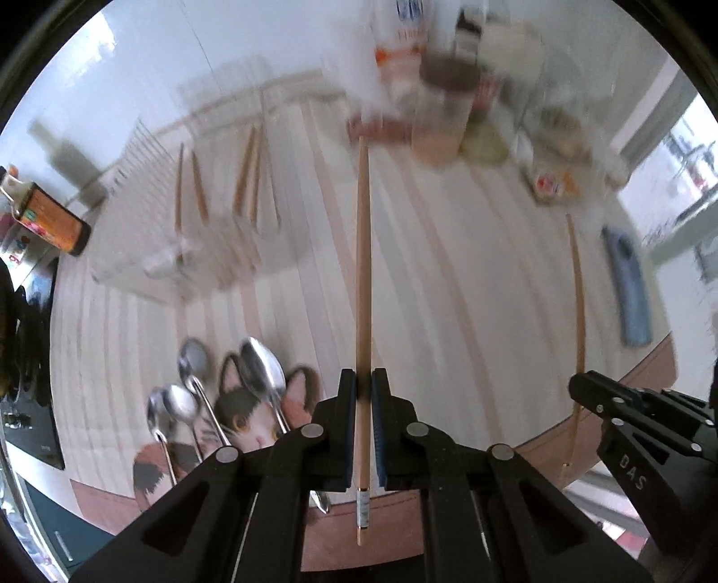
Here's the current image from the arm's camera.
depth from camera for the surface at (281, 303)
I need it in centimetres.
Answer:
about 23.6 centimeters
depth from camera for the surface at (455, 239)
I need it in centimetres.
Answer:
about 24.9 centimeters
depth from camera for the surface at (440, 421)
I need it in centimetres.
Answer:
about 20.8 centimeters
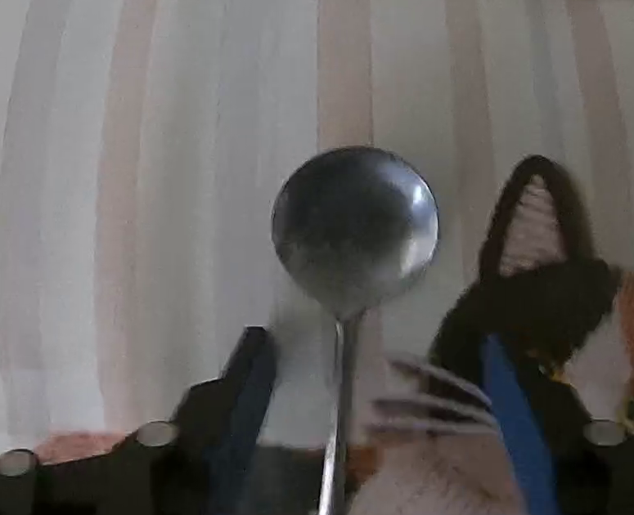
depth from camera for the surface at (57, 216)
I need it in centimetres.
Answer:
about 13.4 centimeters
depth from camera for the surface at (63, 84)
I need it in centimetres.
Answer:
about 13.5 centimeters
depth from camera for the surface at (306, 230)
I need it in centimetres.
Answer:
about 11.9 centimeters
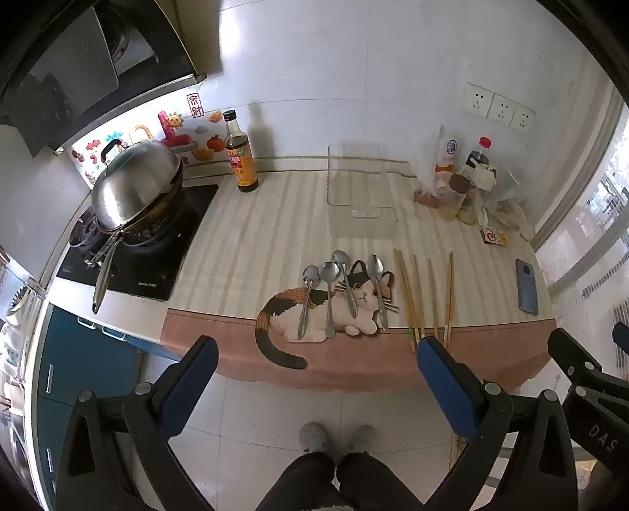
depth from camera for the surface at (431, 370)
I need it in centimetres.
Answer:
about 9.2 centimeters
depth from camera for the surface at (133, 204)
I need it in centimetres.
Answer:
about 41.3 centimeters
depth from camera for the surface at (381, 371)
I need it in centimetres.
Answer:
about 38.3 centimeters
